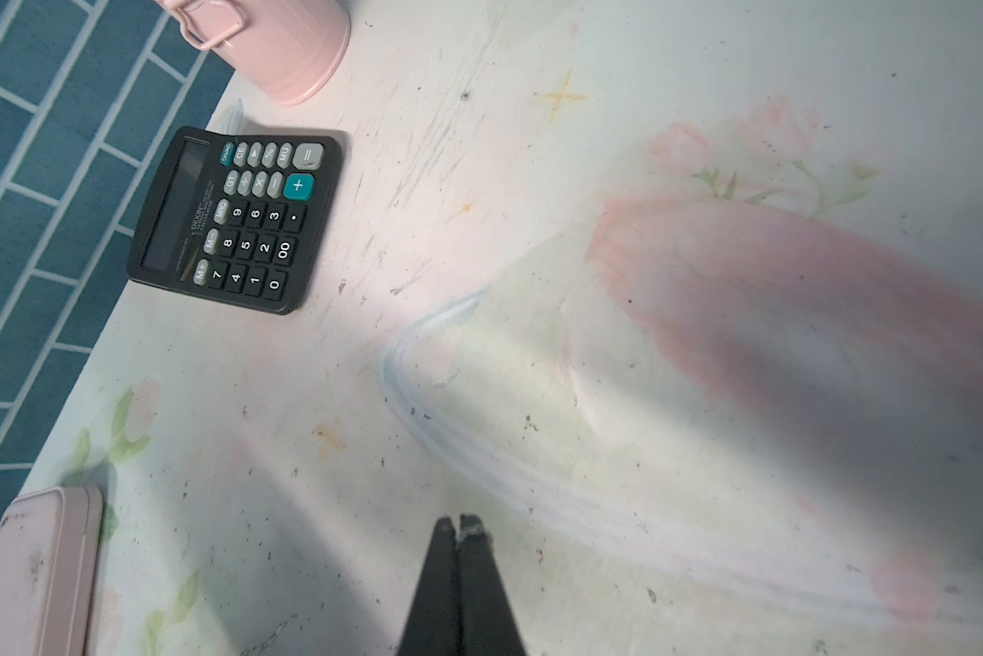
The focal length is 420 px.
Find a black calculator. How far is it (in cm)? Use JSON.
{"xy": [227, 235], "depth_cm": 29.6}
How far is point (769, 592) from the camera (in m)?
0.145
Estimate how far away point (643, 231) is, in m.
0.195
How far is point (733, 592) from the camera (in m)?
0.149
